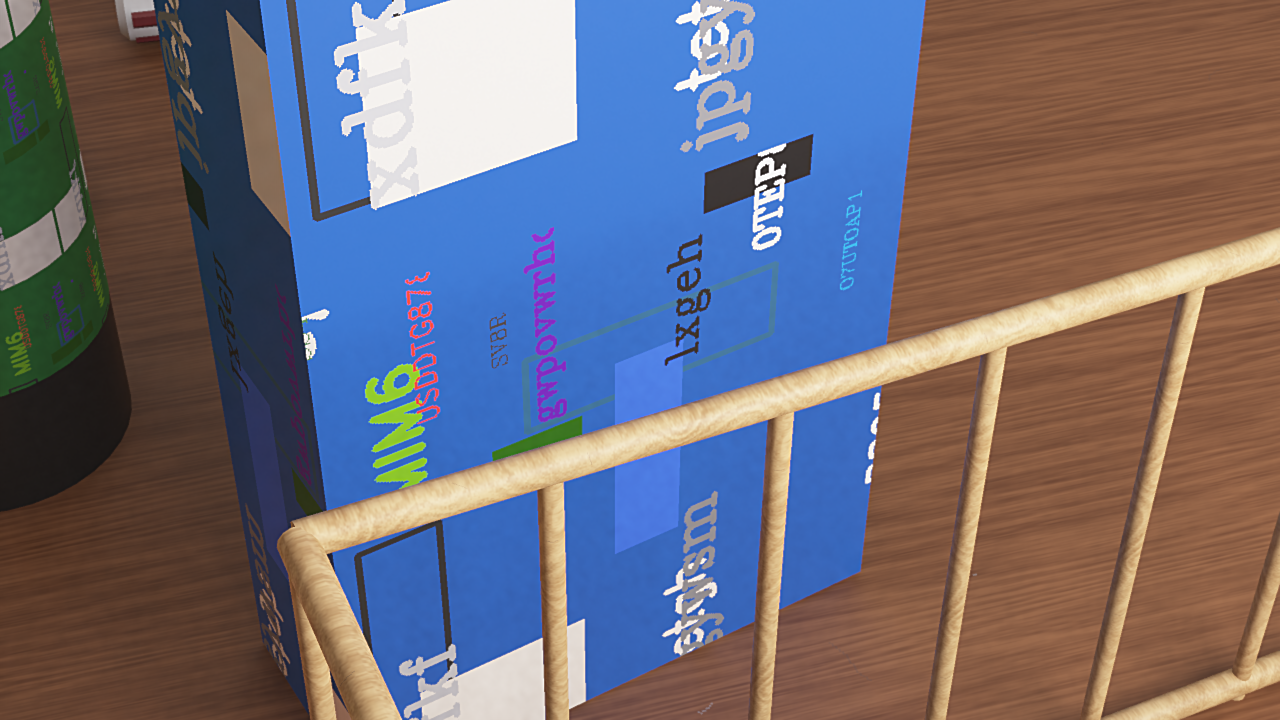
Taking depth into account, what's the distance between the surface at x=1045, y=661 and the surface at x=280, y=285? Roughly is fine. Reply in plain English.
Answer:
My estimate is 234 millimetres.
camera distance: the surface at x=1255, y=419 less than the surface at x=437, y=667? (yes/no)
Answer:
no
Let me know the depth of the surface at x=1045, y=661. Roughly is fine. Reply in plain English.
Answer:
Around 515 millimetres.
Estimate depth: the surface at x=704, y=277. Roughly is fine. Reply in plain English.
Answer:
Depth: 436 millimetres.
Is the surface at x=280, y=285 nearer to the camera than the surface at x=1223, y=575, or the other way round? Reply in plain English.
Answer:
It's the surface at x=280, y=285.
how far away is the surface at x=399, y=10 from the camera in this shot
Roughly is fine. Reply in plain English.
Answer:
Estimated at 353 millimetres.
